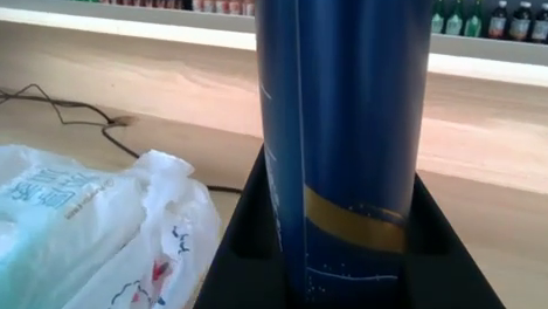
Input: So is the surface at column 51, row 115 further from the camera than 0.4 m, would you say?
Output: yes
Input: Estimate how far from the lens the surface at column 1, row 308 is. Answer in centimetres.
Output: 21.4 cm
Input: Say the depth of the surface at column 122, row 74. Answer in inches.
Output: 24.6 in
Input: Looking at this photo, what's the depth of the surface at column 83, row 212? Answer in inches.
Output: 10.9 in
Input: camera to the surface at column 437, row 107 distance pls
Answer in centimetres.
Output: 44.1 cm
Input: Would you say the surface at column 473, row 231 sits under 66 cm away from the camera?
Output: yes
